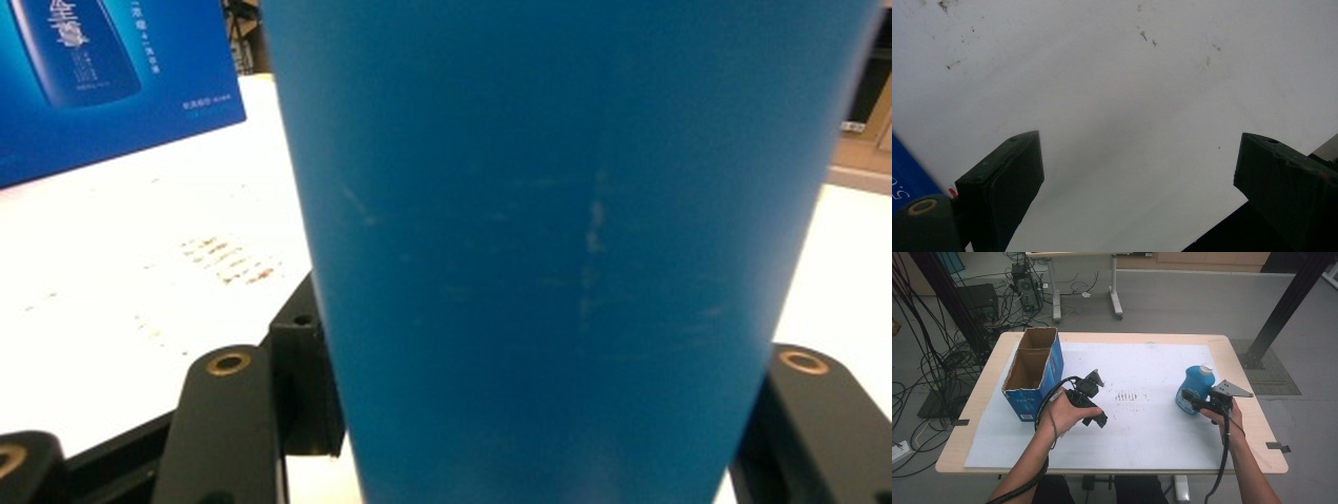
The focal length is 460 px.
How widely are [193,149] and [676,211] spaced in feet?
1.472

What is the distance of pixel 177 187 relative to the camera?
0.336 metres

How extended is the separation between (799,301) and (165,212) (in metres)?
0.368

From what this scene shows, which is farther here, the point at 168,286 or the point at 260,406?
the point at 168,286

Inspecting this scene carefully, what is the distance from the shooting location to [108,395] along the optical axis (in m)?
0.175

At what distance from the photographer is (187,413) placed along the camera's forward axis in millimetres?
64

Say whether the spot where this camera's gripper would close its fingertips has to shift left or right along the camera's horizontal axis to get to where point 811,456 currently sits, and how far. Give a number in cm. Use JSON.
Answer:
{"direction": "right", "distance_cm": 3.5}

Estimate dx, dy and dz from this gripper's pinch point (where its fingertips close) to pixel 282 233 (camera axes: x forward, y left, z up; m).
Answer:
(0.162, 0.106, 0.020)

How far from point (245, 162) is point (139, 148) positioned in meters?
0.113

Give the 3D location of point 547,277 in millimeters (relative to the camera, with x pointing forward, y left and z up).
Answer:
(41, -9, -2)

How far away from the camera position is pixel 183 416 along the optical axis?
0.206ft

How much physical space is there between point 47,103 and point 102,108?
0.034 m

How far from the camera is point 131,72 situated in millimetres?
380

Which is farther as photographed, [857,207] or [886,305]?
[857,207]

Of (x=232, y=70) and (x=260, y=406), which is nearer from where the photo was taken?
(x=260, y=406)

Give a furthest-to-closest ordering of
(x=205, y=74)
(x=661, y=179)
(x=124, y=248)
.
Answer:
(x=205, y=74)
(x=124, y=248)
(x=661, y=179)

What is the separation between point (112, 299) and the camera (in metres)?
0.225

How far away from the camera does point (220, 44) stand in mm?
428

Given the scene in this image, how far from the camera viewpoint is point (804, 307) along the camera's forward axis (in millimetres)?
207

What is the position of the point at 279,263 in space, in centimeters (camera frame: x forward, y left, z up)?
(24.9, 9.0, -0.6)

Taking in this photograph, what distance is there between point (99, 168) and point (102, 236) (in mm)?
132

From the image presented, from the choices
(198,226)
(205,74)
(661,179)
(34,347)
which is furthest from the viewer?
(205,74)

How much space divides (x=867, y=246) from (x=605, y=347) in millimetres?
298

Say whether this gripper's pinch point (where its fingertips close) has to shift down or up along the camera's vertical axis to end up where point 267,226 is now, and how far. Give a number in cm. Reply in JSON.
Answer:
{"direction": "up", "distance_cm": 2.5}

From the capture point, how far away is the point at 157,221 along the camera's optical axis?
292 mm

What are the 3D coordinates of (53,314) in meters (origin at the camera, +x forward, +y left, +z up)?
(0.217, 0.187, -0.029)

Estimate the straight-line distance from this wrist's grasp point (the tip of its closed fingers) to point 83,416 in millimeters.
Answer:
160
